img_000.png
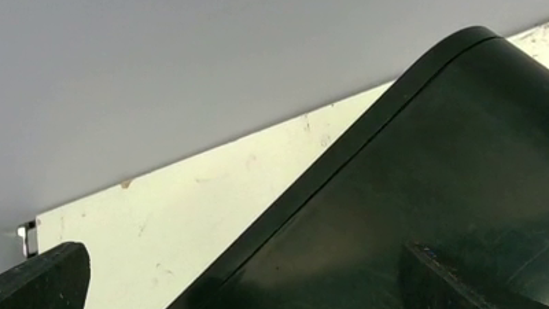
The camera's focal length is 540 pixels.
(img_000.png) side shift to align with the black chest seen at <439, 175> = 2.3 in right
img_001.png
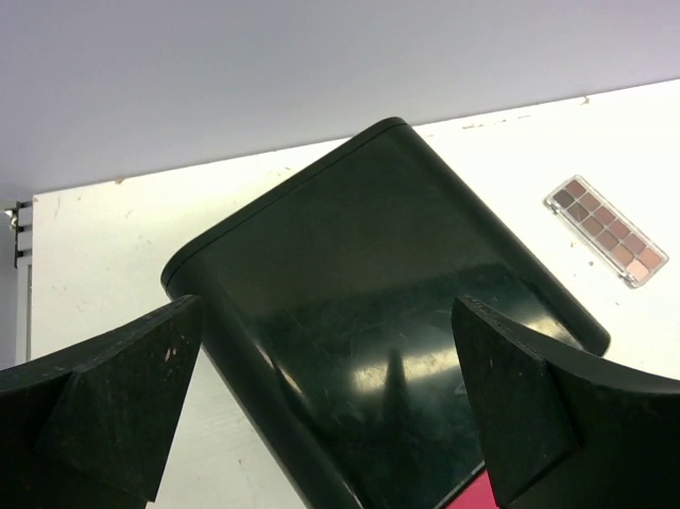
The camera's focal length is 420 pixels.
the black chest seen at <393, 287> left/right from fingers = 1.3 in right
